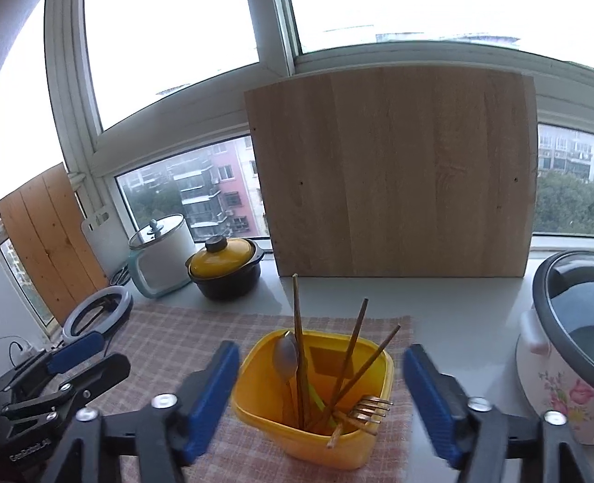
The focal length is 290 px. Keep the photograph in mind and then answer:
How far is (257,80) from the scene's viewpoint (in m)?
0.508

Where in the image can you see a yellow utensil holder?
(316,429)

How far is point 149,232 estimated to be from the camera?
0.672m

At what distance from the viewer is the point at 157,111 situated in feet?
1.983

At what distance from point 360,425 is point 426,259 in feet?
1.354

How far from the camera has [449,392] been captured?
0.074m

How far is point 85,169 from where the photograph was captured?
0.744 metres

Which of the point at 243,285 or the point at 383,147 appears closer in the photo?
the point at 383,147

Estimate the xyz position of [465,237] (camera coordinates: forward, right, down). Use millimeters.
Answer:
(476, 319, -15)

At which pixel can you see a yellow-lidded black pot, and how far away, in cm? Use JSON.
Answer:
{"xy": [225, 266], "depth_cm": 57.1}

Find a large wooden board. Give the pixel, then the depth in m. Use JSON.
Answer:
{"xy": [395, 173], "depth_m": 0.479}

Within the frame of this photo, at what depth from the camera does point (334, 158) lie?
0.505m

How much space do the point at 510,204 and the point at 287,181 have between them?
435mm

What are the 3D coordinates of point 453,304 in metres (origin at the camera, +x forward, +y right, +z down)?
(0.451, 0.283, 0.110)

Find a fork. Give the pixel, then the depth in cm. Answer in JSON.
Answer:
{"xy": [369, 410], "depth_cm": 19.5}

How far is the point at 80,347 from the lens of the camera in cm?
17.1

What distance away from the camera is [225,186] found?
2.442ft

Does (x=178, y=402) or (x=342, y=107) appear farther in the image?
(x=342, y=107)

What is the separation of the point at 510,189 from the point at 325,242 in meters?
0.385

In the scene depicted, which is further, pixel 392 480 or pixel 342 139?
pixel 342 139

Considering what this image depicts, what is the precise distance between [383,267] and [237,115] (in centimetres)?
43.9

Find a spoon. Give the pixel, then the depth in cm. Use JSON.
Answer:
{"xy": [286, 357], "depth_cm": 28.2}
